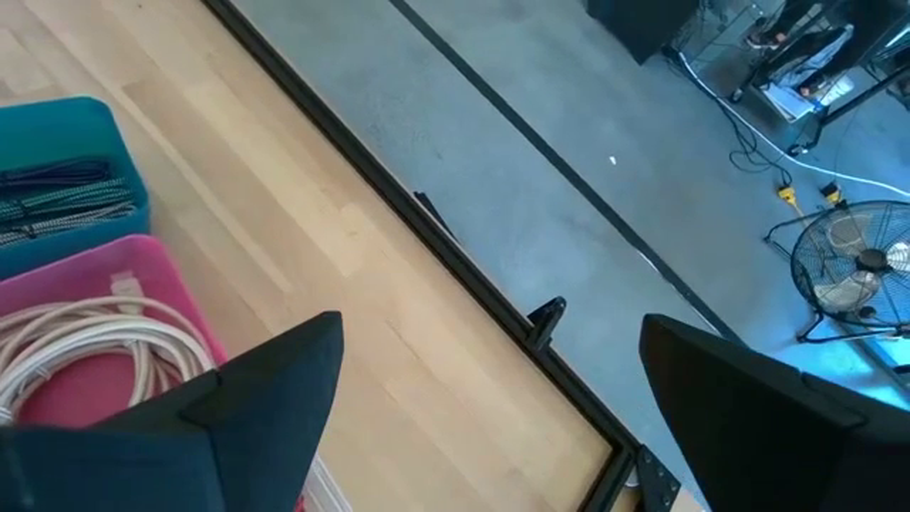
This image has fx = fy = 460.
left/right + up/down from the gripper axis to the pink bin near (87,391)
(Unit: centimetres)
left: 30.0 cm; down: 17.4 cm
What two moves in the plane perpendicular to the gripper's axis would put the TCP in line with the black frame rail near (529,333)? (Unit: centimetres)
right: 7.6 cm; down: 21.6 cm
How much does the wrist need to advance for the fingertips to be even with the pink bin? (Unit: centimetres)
20.3 cm
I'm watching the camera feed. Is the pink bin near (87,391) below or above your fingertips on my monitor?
below
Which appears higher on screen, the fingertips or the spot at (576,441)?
the fingertips
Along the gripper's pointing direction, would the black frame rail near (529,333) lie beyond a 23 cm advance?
yes
